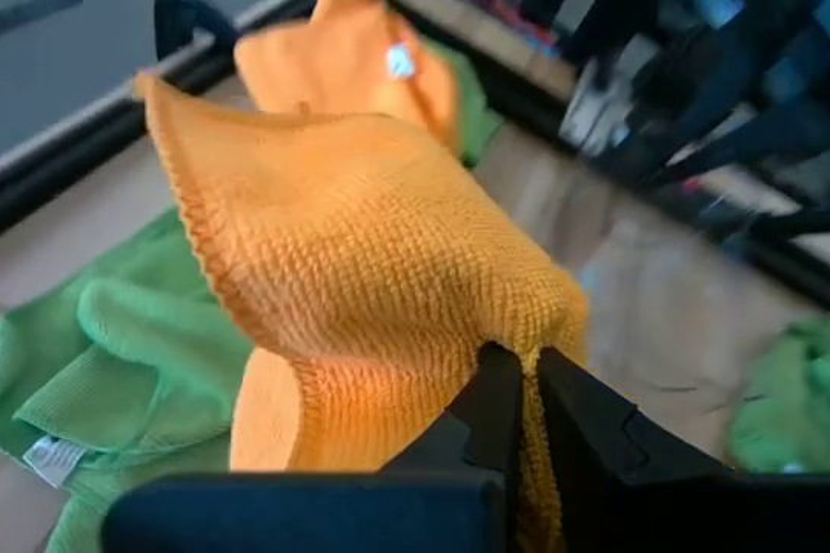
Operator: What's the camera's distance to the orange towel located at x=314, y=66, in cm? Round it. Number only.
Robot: 37
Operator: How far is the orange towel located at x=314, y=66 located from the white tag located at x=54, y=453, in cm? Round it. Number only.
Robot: 28
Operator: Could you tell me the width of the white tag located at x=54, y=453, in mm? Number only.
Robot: 21
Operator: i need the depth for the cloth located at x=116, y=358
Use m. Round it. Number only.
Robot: 0.26
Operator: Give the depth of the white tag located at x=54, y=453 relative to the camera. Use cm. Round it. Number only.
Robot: 23
